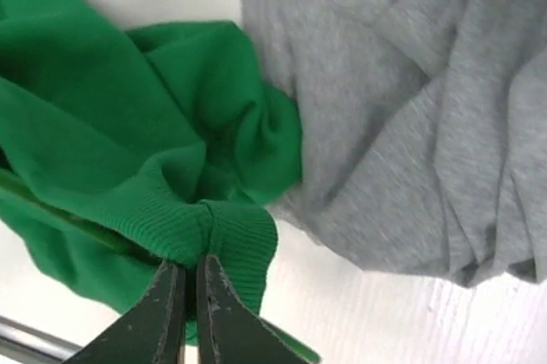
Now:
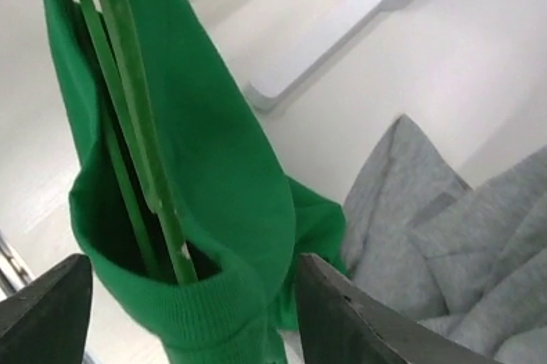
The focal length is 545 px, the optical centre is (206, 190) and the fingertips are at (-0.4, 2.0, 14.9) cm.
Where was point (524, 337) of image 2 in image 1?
[532, 67]
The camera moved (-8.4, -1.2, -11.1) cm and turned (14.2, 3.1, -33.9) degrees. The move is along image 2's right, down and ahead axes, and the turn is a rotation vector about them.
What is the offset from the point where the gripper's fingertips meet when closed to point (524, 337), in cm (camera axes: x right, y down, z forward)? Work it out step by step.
Match in image 1: (532, 67)
Lens distortion: small
Corrected for the turn = (532, 67) rotated by (-14.2, -3.1, 33.9) degrees = (474, 388)
Disparity in y = 388 - 337 = 51 px
Pixels from centre = 388 - 190 = 198 px
Depth = (focal length * move down - pixels from centre * move ahead) / disparity = (545 * (-1.2) - 198 * (-11.1)) / 51 = (-654 - (-2197.8)) / 51 = 1543.8 / 51 = 30.3 cm
Right of the camera ≈ 17.9 cm
Down from the camera ≈ 8.3 cm
From the fingertips = (right, down, depth) - fingertips = (17.9, 8.3, 30.3) - (-0.4, 2.0, 14.9) = (18.3, 6.3, 15.4) cm
Between the fingers? no
